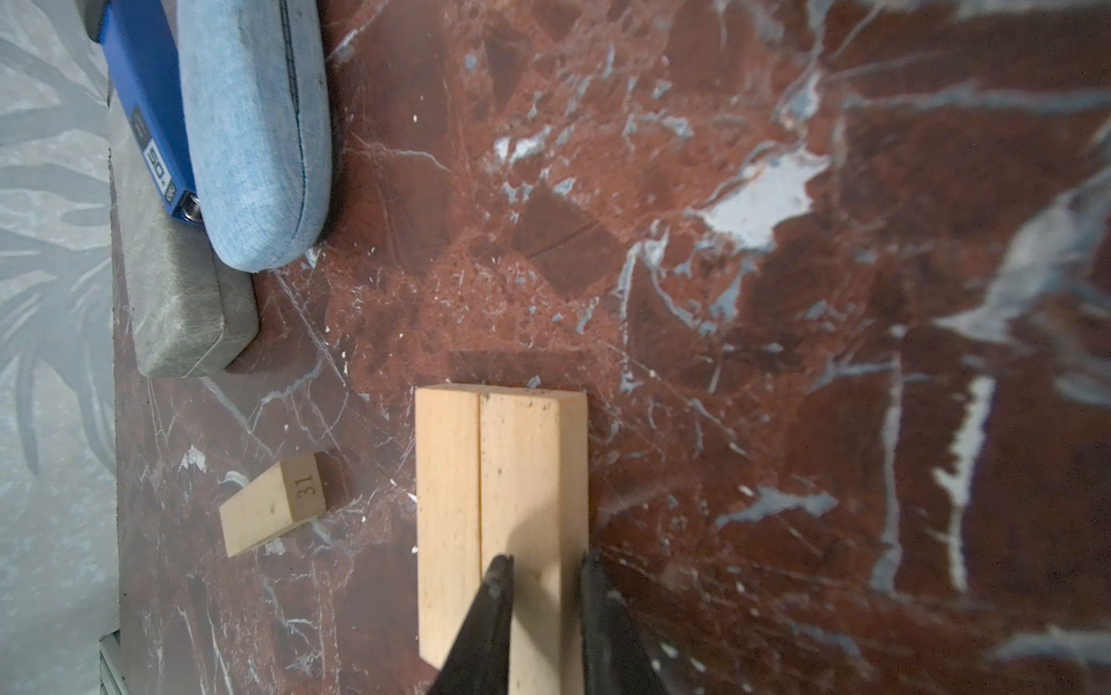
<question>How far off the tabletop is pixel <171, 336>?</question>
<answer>Approximately 0.033 m</answer>
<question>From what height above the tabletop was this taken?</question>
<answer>Approximately 0.091 m</answer>
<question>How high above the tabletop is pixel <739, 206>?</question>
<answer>Approximately 0.000 m</answer>
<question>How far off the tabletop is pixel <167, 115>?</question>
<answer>Approximately 0.035 m</answer>
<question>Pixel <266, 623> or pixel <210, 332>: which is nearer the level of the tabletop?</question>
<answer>Pixel <266, 623></answer>
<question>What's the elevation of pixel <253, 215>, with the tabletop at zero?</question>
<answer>Approximately 0.031 m</answer>
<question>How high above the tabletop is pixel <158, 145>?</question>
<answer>Approximately 0.038 m</answer>
